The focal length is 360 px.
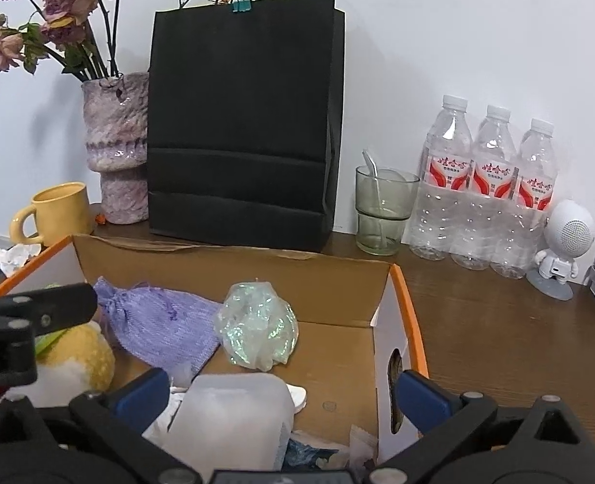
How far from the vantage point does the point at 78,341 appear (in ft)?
0.68

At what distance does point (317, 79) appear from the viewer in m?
0.37

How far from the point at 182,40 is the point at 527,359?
551 mm

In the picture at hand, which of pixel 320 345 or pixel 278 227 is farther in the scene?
pixel 278 227

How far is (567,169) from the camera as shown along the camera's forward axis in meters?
0.42

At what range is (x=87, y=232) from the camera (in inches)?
19.52

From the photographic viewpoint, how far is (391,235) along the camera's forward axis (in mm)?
473

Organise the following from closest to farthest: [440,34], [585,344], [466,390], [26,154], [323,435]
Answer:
1. [323,435]
2. [466,390]
3. [585,344]
4. [440,34]
5. [26,154]

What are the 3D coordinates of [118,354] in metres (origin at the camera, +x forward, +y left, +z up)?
(0.275, 0.157, -0.095)

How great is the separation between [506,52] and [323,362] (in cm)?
46.5

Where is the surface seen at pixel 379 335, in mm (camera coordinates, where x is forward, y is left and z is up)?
(295, -71, -79)

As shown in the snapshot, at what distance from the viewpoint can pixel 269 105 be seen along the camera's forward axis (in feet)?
1.32

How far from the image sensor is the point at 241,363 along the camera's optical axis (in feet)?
0.81

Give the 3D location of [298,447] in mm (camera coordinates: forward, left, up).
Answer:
(188, -1, -120)

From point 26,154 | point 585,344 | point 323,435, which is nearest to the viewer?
point 323,435

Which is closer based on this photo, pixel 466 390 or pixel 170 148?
pixel 466 390

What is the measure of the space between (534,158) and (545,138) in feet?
0.12

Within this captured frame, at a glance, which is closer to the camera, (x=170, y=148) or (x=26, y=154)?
(x=170, y=148)

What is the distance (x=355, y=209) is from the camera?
532mm

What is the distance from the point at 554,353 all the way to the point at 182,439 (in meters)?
0.37

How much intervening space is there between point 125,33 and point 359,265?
0.58 meters

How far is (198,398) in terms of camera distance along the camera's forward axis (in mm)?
192

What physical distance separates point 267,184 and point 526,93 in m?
0.39
